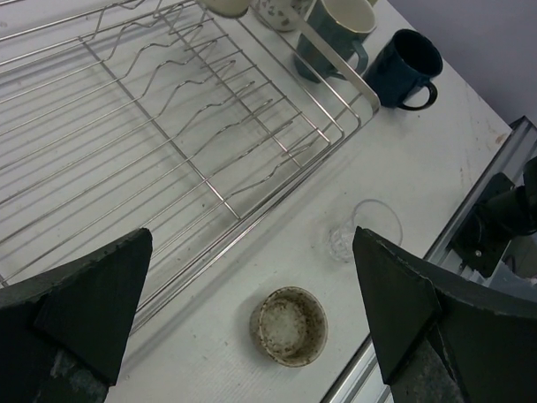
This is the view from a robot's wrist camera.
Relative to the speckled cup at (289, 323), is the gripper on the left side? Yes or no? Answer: yes
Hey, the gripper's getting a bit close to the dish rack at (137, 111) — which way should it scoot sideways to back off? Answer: right
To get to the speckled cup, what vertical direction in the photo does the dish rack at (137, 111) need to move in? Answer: down
